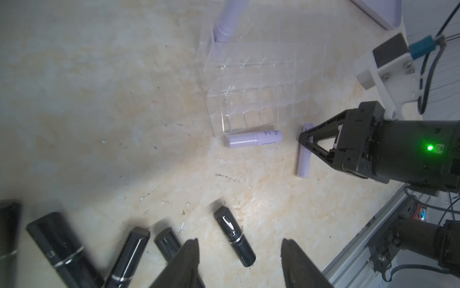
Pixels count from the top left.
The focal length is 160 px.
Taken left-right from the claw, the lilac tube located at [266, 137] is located 4 centimetres right.
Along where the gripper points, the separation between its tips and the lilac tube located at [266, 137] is 13 centimetres.
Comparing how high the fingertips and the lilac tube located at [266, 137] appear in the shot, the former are lower.
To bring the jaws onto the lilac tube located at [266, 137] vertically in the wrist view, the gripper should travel 1 centimetre up.
